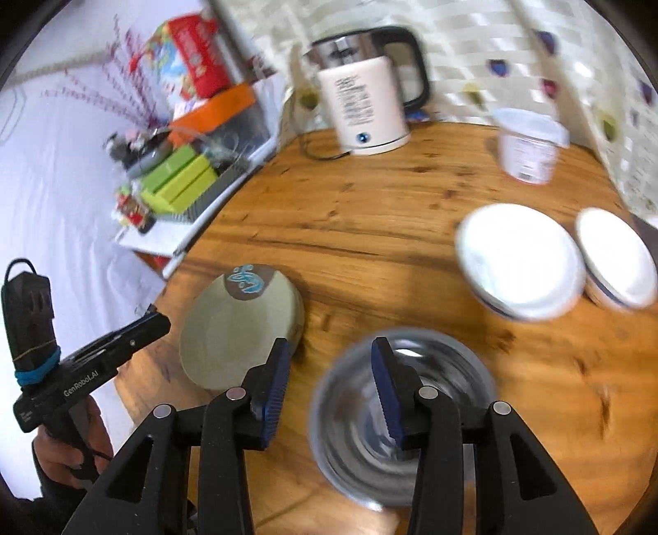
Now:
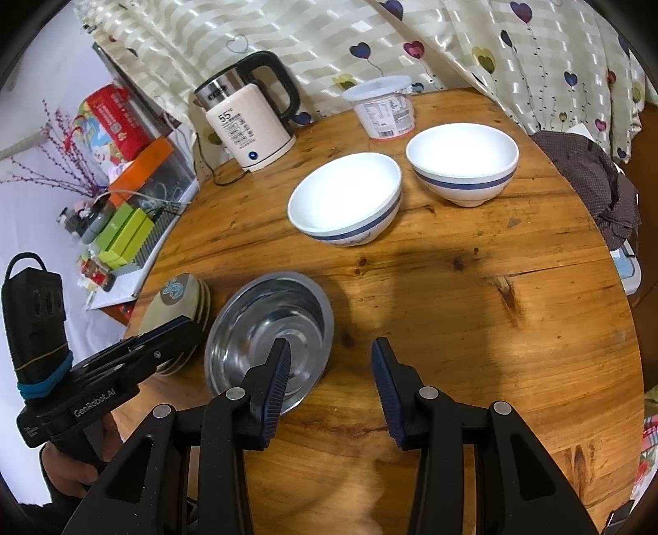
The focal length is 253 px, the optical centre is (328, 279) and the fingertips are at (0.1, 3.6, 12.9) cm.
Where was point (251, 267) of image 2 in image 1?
[364, 289]
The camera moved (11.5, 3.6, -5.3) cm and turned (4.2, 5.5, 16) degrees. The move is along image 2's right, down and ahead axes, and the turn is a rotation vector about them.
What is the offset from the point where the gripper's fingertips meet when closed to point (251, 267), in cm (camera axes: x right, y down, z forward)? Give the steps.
In image 1: (364, 289)
Lens distortion: small
With the camera's turn undone = (364, 289) rotated by (-4.2, -5.5, -16) degrees = (344, 300)
Parallax in x = 344 - 251 = 93 px
Pixels from centre = 344 - 328 = 16 px
Depth = (focal length * move right - pixels from centre * move ahead) / parallax = (253 * 11.5 - 16 * (-5.3)) / 93 = (2909.5 - (-84.8)) / 93 = 2994.3 / 93 = 32.2 cm
Right of the camera ~ -10.2 cm
Down from the camera ~ -1.5 cm
Offset = (right, down, depth) - fingertips = (-10.2, -1.5, 32.2) - (0.1, 3.6, 12.9) = (-10.3, -5.1, 19.3) cm
Between the fingers? no
